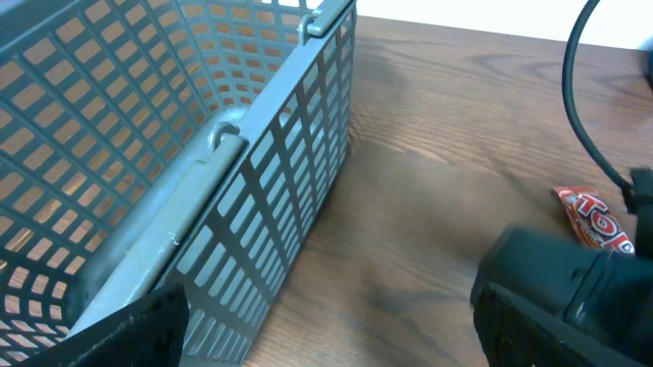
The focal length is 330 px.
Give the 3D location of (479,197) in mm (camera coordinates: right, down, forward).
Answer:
(198, 18, 436)

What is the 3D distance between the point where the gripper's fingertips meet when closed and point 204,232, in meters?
0.10

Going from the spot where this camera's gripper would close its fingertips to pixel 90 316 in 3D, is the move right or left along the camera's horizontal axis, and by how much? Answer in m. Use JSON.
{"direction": "left", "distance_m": 0.081}

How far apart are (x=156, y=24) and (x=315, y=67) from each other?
27.4 centimetres

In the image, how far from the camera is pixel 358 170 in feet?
1.57

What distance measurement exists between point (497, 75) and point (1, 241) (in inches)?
27.25

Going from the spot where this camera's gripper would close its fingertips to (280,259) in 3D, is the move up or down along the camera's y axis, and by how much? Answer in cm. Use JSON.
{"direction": "down", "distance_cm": 3.9}

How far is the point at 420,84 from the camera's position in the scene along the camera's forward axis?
0.57 meters

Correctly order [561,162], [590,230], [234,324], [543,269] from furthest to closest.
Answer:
[561,162]
[590,230]
[234,324]
[543,269]

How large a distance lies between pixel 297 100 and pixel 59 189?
28.7 centimetres

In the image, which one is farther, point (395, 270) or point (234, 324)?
point (395, 270)

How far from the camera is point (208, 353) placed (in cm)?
23.3

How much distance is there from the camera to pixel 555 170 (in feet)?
1.47

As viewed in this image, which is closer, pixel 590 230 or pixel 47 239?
pixel 47 239

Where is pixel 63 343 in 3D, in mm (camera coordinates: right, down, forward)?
(-50, 30, 61)

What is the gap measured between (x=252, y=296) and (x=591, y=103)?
56.8 cm

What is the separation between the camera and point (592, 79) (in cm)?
53.8

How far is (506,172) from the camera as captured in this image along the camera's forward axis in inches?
17.85

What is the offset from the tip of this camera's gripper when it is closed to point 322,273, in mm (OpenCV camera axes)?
(-6, 74, 303)

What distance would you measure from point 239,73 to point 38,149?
0.818ft

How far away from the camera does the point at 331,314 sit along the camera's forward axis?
371 mm

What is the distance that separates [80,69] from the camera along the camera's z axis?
33.2 cm

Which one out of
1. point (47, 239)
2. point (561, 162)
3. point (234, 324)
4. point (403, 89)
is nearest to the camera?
point (234, 324)

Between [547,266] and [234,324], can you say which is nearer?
[547,266]

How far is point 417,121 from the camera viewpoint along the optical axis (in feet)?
1.72

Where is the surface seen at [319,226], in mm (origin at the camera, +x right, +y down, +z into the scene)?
(-12, 56, 433)

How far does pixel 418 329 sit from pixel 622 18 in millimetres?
615
